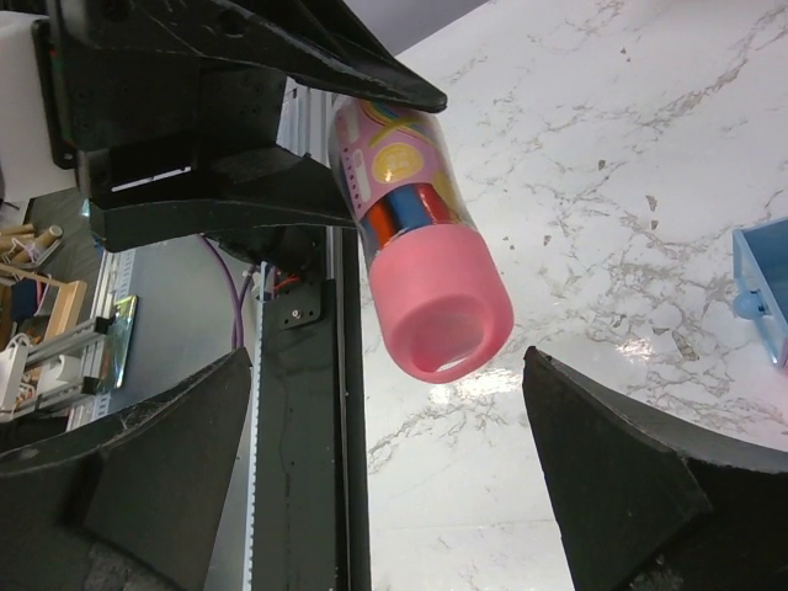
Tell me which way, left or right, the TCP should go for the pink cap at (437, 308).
Right.
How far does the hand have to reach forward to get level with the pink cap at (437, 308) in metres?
Something like 0.006 m.
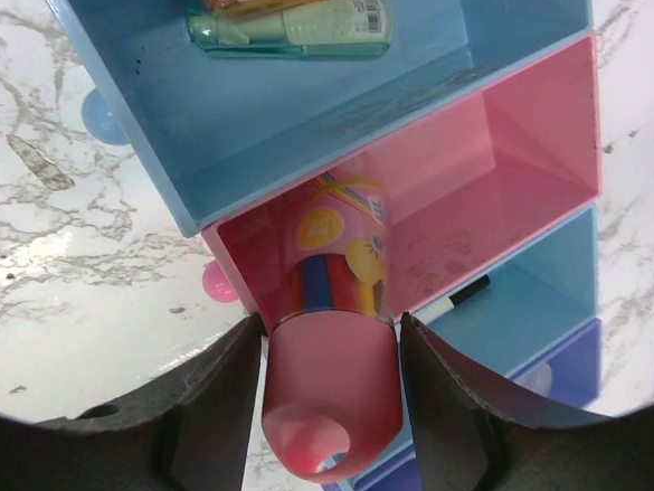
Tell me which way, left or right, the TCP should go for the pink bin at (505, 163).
Right.
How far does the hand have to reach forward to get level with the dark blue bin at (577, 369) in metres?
Something like 0.050 m.
